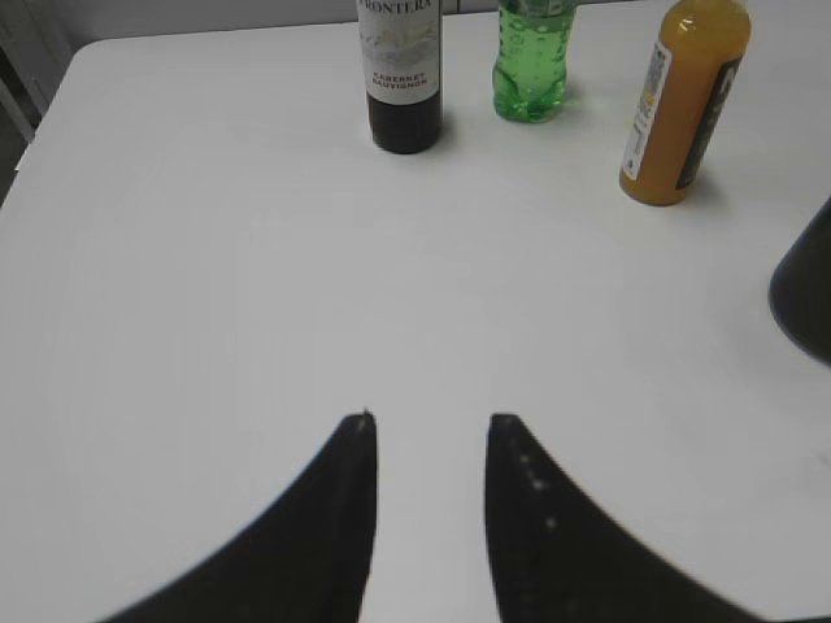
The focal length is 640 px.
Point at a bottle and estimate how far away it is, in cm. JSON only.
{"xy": [682, 103], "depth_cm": 42.2}
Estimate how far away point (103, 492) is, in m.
0.366
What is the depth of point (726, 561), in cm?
32.0
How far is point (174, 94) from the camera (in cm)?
62.6
